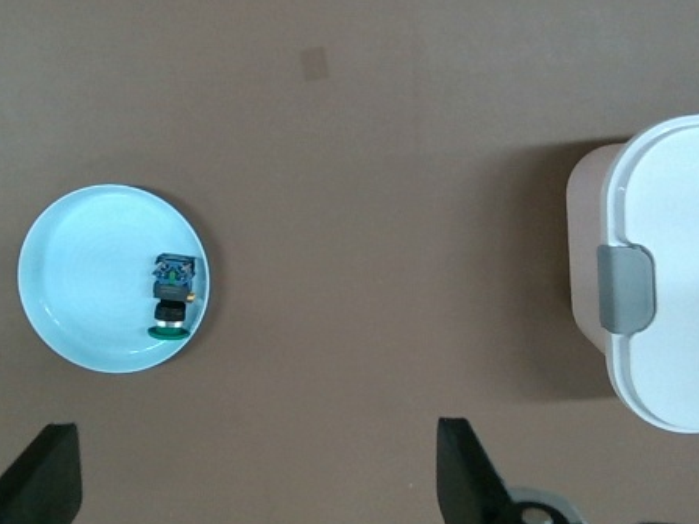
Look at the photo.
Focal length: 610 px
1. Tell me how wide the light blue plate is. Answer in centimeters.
approx. 18.5 cm
